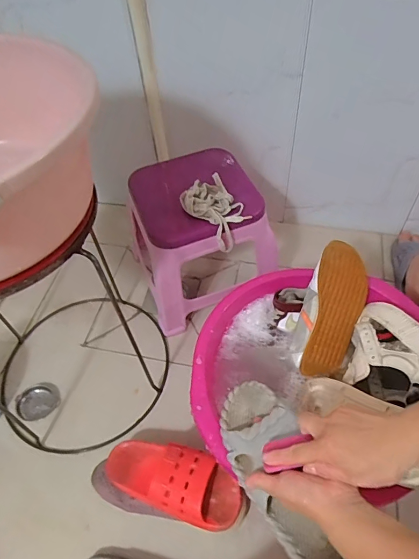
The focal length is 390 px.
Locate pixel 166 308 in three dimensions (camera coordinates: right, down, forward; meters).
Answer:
(-0.090, 0.060, 0.822)

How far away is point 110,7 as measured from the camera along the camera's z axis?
0.715m

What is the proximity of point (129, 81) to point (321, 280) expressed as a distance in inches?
22.36

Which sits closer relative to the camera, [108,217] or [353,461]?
[353,461]

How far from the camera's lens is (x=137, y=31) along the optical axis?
741 mm

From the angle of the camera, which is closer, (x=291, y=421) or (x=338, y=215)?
(x=291, y=421)

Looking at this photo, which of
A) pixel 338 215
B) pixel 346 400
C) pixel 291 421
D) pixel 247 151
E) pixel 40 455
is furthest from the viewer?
pixel 338 215

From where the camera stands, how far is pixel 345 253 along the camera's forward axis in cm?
69.6

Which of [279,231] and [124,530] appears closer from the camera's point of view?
[124,530]

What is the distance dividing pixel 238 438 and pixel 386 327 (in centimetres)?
29.6

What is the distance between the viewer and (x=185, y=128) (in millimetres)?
887

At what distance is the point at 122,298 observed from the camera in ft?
3.057

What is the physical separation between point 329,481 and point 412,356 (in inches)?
9.07

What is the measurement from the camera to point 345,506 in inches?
15.91

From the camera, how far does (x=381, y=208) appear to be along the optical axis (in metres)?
0.987

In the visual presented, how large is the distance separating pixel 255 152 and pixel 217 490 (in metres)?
0.694

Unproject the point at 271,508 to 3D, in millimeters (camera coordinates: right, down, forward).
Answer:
(77, 285, 491)

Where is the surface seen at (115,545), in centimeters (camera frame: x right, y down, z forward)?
(-15.6, 44.0, 65.2)

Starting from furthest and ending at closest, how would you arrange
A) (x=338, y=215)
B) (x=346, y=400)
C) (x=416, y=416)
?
(x=338, y=215), (x=346, y=400), (x=416, y=416)

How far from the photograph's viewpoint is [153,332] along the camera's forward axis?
2.848 ft

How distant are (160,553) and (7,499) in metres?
0.295

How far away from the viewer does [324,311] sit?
67.2 centimetres

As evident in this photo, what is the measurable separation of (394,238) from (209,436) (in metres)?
0.736
